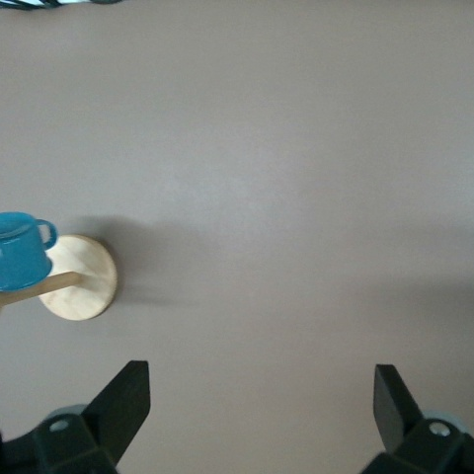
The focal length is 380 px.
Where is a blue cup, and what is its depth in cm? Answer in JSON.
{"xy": [10, 246], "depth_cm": 41.7}
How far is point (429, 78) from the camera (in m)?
0.501
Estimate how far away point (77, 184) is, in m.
0.572
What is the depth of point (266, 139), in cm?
53.3
